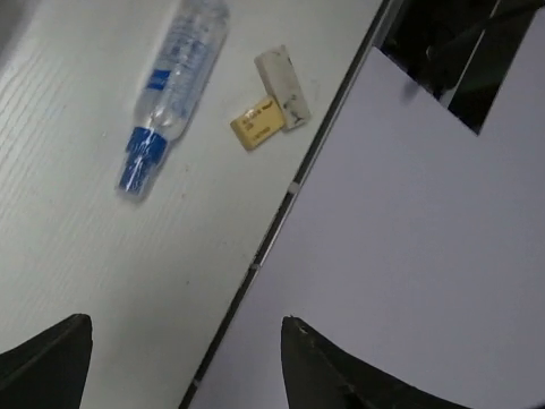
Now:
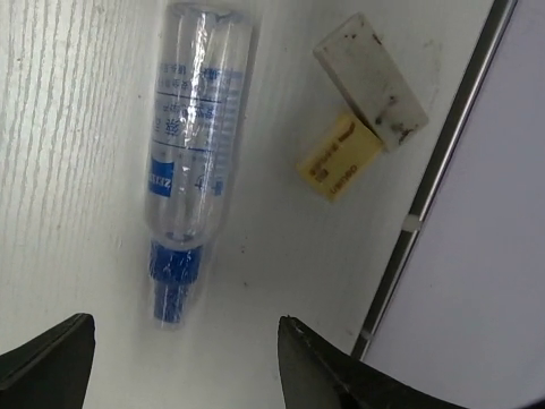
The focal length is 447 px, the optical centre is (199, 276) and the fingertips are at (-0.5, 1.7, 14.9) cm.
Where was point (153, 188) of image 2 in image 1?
[150, 86]
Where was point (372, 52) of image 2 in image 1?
[286, 67]
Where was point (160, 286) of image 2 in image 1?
[132, 156]
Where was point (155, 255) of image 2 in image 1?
[135, 135]
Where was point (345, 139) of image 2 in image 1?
[265, 109]
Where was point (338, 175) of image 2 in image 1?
[258, 129]
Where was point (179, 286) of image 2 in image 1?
[145, 159]
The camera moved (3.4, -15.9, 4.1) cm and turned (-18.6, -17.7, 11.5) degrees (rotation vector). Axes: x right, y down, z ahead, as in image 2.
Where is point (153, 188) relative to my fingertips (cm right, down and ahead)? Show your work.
Match in image 1: (150, 86)
Lens distortion: small
Without the rotation = (150, 86) rotated by (18.6, 17.7, -11.5) degrees = (232, -118)
Disparity in y = -118 - 188 = -306 px
Pixels from centre = -118 - 276 = -394 px
Depth = (focal length × move down - pixels from centre × move ahead) / disparity = (447 × (-15.9) - (-394) × 4.1) / (-306) = (-7107.3 - (-1615.4)) / (-306) = -5491.9 / (-306) = 17.9 cm
Right of the camera = (x - centre x) × depth / focal length = (153 - 199) × 17.9 / 447 = -1.8 cm
Down from the camera = (y - centre y) × depth / focal length = (188 - 276) × 17.9 / 447 = -3.5 cm
From the fingertips = (right, down, depth) - fingertips = (-1.8, -3.5, 17.9) - (-0.5, 1.7, 14.9) = (-1.3, -5.2, 3.0) cm
Between the fingers? no
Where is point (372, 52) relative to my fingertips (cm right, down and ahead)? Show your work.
Match in image 1: (286, 67)
Lens distortion: small
Without the rotation = (286, 67) rotated by (18.6, 17.7, -11.5) degrees = (410, -233)
Disparity in y = -233 - 52 = -285 px
Pixels from centre = -233 - 276 = -509 px
Depth = (focal length × move down - pixels from centre × move ahead) / disparity = (447 × (-15.9) - (-509) × 4.1) / (-285) = (-7107.3 - (-2086.9)) / (-285) = -5020.4 / (-285) = 17.6 cm
Right of the camera = (x - centre x) × depth / focal length = (372 - 199) × 17.6 / 447 = 6.8 cm
Down from the camera = (y - centre y) × depth / focal length = (52 - 276) × 17.6 / 447 = -8.8 cm
From the fingertips = (right, down, depth) - fingertips = (6.8, -8.8, 17.6) - (-0.5, 1.7, 14.9) = (7.3, -10.5, 2.7) cm
Between the fingers? no
